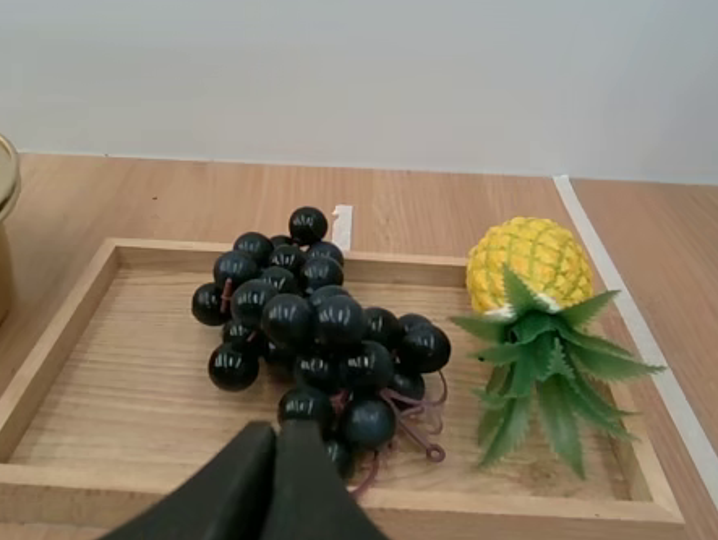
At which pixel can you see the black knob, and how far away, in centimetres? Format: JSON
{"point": null, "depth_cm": null}

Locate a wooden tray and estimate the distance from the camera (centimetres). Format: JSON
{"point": [73, 402], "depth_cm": 27}

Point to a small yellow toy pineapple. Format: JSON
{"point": [530, 287]}

